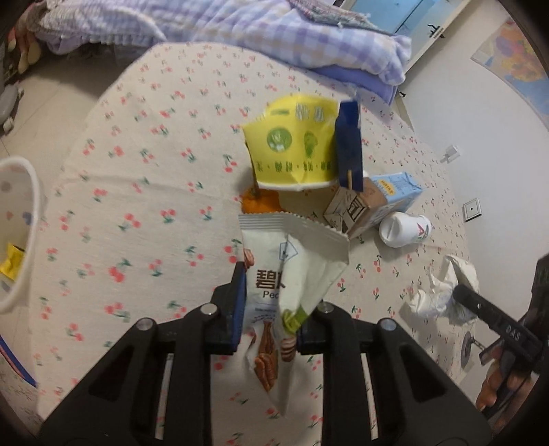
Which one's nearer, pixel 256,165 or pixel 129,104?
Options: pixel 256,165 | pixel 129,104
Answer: pixel 256,165
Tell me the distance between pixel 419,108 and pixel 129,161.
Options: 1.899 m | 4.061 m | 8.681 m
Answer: 1.899 m
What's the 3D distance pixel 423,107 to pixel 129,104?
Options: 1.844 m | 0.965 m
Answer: 1.844 m
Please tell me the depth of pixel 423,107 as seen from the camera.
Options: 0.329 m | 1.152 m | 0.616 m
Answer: 1.152 m
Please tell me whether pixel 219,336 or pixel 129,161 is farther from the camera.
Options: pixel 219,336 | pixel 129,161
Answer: pixel 129,161
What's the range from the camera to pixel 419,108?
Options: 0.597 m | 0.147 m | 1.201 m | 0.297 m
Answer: 1.201 m
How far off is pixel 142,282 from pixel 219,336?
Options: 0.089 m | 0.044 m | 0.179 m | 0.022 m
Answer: 0.089 m
